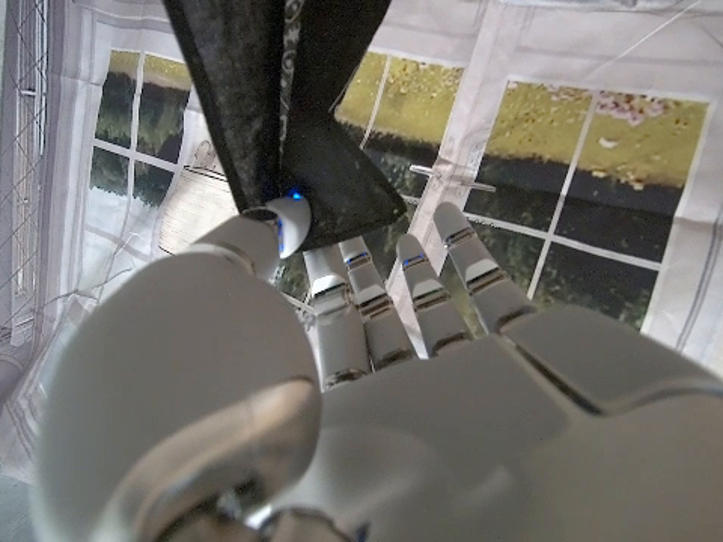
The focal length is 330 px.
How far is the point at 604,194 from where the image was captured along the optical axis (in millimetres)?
276

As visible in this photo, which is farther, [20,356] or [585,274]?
[20,356]

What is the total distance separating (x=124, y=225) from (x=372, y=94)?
415 millimetres

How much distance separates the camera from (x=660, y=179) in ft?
0.871

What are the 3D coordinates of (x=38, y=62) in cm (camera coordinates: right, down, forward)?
(-49.5, -29.3, 51.2)

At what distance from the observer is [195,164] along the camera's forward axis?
43.9 centimetres

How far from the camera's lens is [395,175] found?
34.3 centimetres

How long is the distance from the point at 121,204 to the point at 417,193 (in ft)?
1.501

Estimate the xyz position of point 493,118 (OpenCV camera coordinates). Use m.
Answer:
(0.123, -0.131, 0.320)

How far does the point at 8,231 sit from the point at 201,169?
16.91 inches

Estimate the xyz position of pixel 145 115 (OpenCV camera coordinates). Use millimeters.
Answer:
(-307, -202, 475)

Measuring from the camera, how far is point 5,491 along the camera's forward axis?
2.848 feet

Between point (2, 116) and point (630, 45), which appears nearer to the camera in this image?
point (630, 45)

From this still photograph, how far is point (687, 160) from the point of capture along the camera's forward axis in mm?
262

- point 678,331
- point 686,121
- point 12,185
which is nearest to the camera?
point 678,331

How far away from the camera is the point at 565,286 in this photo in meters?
0.269

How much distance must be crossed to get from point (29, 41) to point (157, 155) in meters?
0.273

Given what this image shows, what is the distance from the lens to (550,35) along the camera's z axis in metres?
0.309

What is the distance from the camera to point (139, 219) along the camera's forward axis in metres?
0.489

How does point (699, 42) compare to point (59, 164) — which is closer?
point (699, 42)

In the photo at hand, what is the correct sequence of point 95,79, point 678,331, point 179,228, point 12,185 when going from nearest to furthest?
point 678,331 < point 179,228 < point 95,79 < point 12,185

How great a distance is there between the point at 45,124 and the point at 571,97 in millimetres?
724

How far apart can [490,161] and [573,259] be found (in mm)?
107
